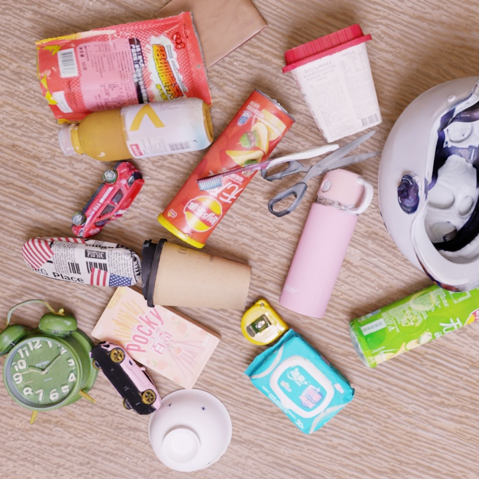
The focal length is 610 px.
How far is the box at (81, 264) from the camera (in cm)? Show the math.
Opposite edges: (21, 253), (140, 267)
Physical span across the view: about 16.0 cm
Span in the image = sqrt((140 - 21)^2 + (267 - 253)^2) = 120 px
Depth = focal length * physical span / span in the image = 610 * 16.0 / 120 = 81.3 cm
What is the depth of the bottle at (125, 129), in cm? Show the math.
Opposite edges: (58, 143), (211, 121)
Physical span across the view: about 19.9 cm
Span in the image = sqrt((211 - 58)^2 + (143 - 121)^2) = 155 px
Depth = focal length * physical span / span in the image = 610 * 19.9 / 155 = 78.3 cm
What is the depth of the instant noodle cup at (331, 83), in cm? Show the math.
Opposite edges: (320, 37), (358, 132)
Physical span across the view: about 13.3 cm
Span in the image = sqrt((358 - 320)^2 + (132 - 37)^2) = 102 px
Depth = focal length * physical span / span in the image = 610 * 13.3 / 102 = 79.5 cm
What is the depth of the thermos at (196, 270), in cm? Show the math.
Opposite edges: (140, 272), (250, 276)
Physical span across the view: about 14.6 cm
Span in the image = sqrt((250 - 140)^2 + (276 - 272)^2) = 110 px
Depth = focal length * physical span / span in the image = 610 * 14.6 / 110 = 81.0 cm
